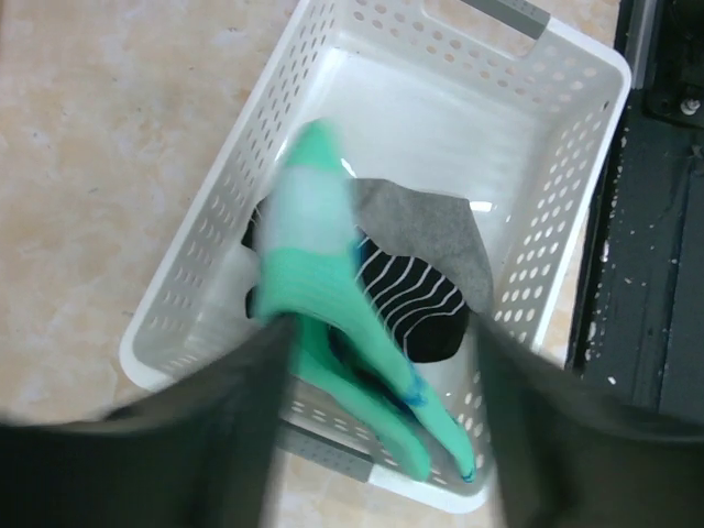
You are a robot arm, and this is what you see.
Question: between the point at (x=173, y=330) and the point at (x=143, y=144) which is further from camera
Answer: The point at (x=143, y=144).

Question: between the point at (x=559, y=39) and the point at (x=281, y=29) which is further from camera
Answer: The point at (x=281, y=29).

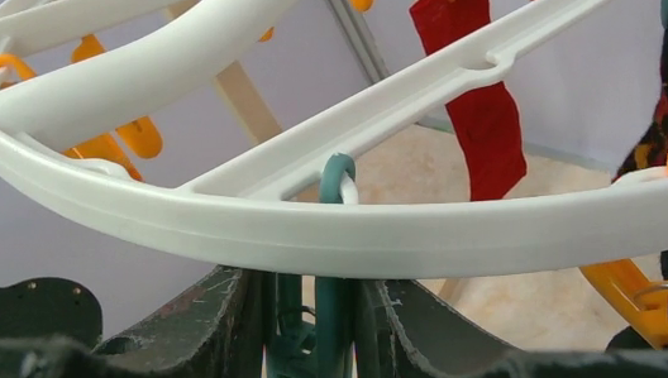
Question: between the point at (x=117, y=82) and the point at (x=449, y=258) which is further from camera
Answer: The point at (x=117, y=82).

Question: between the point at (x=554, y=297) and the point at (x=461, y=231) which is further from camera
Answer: The point at (x=554, y=297).

